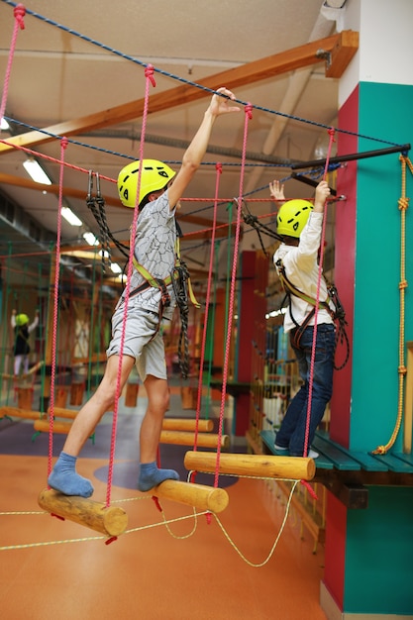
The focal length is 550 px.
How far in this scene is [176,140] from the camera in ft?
17.2

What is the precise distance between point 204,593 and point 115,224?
6646 millimetres

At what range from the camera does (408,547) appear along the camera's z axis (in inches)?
107

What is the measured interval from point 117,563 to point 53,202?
5.98 meters

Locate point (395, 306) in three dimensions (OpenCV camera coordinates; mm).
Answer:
(965, -18, 2787)

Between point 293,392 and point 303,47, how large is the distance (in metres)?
4.38

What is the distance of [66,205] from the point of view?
7234 millimetres

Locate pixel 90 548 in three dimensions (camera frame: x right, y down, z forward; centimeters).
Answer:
(-73, 151, 346)

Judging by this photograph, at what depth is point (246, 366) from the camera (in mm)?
7473

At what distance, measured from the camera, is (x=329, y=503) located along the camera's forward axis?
2.95m

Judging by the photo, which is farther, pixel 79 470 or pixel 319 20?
pixel 79 470

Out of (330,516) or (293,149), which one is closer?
(330,516)

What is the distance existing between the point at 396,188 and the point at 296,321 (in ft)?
3.00

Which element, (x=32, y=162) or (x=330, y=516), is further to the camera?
(x=32, y=162)

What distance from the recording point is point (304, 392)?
258 centimetres

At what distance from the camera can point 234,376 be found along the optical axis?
24.8 ft

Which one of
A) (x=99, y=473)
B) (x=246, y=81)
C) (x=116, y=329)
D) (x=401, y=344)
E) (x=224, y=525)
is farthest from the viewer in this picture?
(x=99, y=473)

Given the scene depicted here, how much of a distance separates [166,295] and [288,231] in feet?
2.76

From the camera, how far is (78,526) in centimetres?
379

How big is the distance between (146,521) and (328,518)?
4.89ft

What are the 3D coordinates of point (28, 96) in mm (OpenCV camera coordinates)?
(-1549, -1855, 4746)

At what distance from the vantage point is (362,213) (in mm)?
2787

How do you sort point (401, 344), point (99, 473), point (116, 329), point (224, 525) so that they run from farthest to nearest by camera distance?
point (99, 473)
point (224, 525)
point (401, 344)
point (116, 329)
